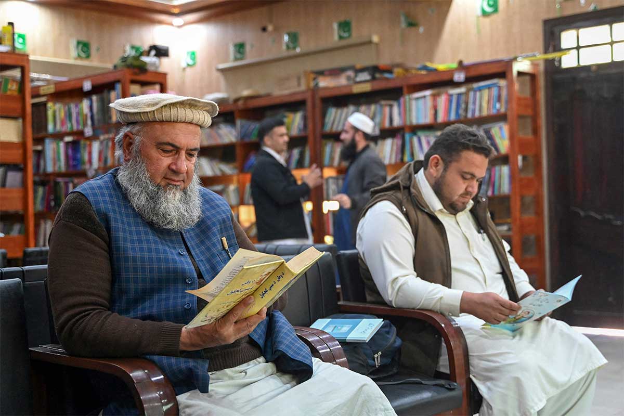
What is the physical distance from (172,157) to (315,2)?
6.62 m

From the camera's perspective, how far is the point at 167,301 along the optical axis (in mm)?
1911

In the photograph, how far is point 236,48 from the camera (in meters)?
9.07

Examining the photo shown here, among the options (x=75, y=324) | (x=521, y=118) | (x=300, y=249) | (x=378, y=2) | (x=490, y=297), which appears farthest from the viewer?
(x=378, y=2)

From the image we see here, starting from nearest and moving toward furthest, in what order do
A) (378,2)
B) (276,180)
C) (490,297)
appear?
(490,297) → (276,180) → (378,2)

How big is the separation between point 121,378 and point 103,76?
5.62 metres

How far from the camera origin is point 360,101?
744 cm

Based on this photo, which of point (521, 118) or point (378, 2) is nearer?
point (521, 118)

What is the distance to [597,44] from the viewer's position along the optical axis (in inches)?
235

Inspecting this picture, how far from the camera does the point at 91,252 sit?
1.83 m

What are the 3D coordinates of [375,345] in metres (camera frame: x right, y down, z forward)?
(0.22, 0.49, 2.50)

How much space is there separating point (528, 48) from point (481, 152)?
4.01 m

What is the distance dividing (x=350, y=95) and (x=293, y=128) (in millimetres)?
712

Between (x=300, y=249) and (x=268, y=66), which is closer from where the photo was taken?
(x=300, y=249)

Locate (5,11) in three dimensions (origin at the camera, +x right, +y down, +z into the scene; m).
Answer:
(-3.61, -2.32, 8.31)

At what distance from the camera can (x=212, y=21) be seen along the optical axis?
936cm

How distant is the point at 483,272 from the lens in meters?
2.88

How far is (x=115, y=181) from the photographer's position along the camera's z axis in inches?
80.0

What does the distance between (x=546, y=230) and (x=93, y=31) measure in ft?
20.0

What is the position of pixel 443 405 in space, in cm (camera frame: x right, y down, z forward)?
(43, 65, 233)

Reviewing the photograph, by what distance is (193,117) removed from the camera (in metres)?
2.04

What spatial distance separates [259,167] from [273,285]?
3.64 meters

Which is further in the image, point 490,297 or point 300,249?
point 300,249
